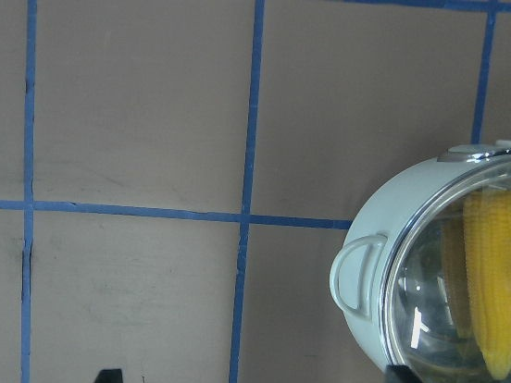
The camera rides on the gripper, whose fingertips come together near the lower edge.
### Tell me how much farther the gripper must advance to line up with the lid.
26.7 centimetres

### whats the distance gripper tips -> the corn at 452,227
34.4 centimetres

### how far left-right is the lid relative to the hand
right: 22.0 centimetres

